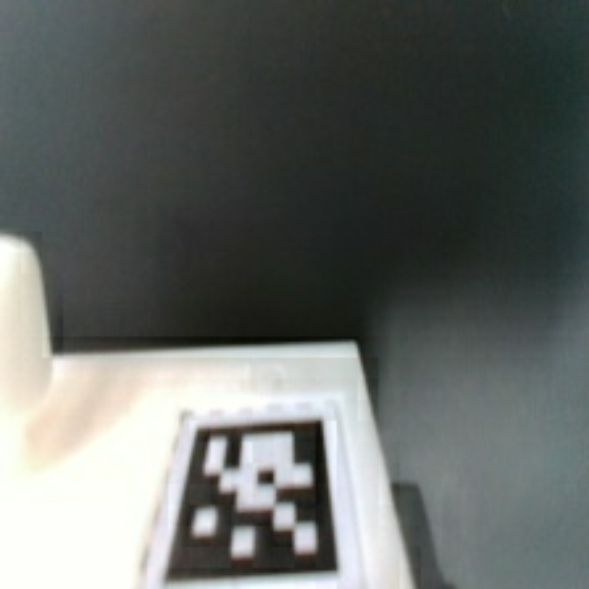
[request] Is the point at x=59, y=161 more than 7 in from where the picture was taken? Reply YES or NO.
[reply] NO
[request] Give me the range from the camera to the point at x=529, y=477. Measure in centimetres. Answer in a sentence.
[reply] From the viewpoint of this photo, the point at x=529, y=477 is 9.9 cm away.
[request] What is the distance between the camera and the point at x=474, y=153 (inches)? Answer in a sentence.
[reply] Seen from the camera, the point at x=474, y=153 lies at a depth of 3.4 in.
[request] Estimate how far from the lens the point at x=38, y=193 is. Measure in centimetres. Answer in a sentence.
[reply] The camera is separated from the point at x=38, y=193 by 8.4 cm.
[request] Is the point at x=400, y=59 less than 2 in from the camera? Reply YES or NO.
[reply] NO
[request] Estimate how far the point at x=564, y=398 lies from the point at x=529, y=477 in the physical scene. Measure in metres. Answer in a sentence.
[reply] A string stretched from the point at x=529, y=477 to the point at x=564, y=398 would measure 0.013 m.
